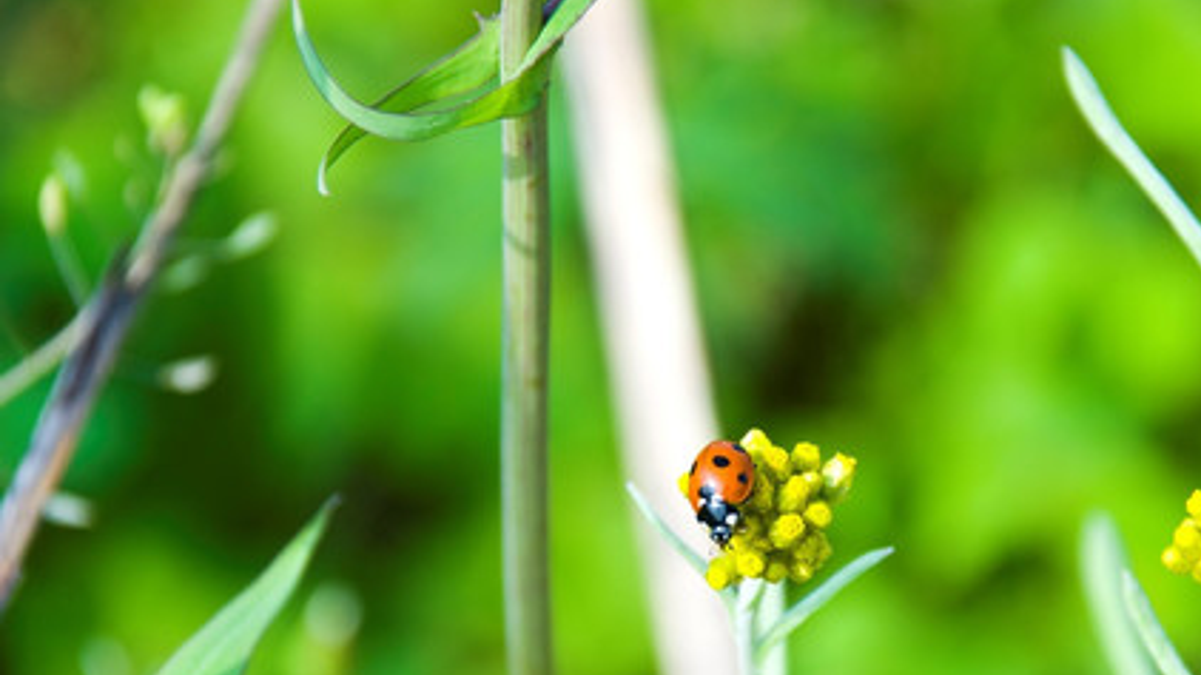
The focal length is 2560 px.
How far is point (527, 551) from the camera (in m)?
0.16
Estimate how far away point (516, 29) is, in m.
0.15
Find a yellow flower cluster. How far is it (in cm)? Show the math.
Location: (784, 514)
Edge pixels: (721, 588), (818, 448)
Apparent size = sqrt((818 - 721)^2 + (588 - 448)^2) = 170 px
Real size: about 1.0 cm
Depth = focal length * real size / apparent size = 2560 * 1.0 / 170 = 15.1 cm
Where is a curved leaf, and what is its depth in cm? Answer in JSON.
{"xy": [1156, 189], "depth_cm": 16.7}
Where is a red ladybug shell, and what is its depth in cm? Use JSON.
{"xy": [721, 488], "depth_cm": 16.5}
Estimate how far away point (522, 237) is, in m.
0.15
